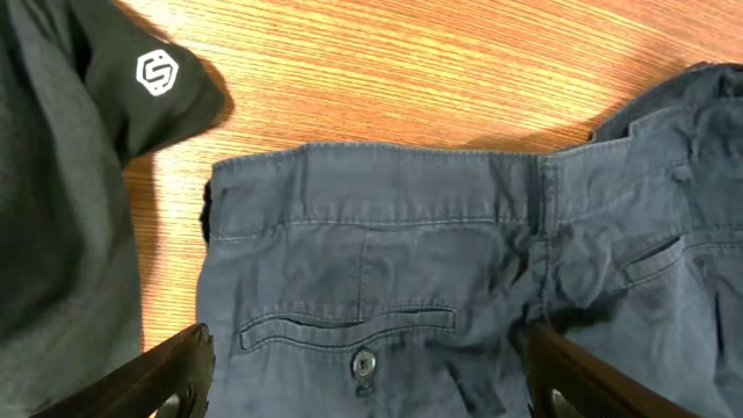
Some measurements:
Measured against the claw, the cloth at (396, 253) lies right.
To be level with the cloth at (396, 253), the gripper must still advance 11 cm.
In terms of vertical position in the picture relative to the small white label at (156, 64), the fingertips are further down.
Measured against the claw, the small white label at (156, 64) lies left.
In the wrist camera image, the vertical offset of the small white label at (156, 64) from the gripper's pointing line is 6 cm up.
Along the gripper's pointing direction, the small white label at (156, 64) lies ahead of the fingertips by 10 cm.
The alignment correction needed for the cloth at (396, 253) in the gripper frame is 1 cm right and 4 cm down.
